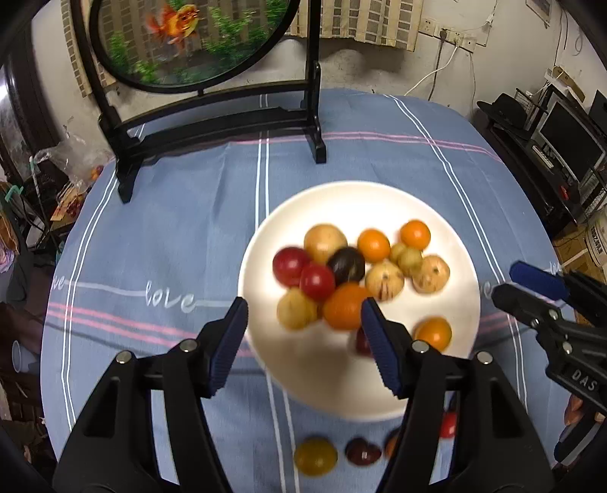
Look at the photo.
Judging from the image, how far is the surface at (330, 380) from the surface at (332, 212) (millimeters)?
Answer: 182 mm.
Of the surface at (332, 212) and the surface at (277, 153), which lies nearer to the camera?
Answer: The surface at (332, 212).
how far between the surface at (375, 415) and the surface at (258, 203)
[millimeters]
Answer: 270 mm.
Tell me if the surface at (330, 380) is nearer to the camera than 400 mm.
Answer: Yes.
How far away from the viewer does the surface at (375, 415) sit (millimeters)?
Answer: 145 mm.
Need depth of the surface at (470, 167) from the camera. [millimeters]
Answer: 335 mm.
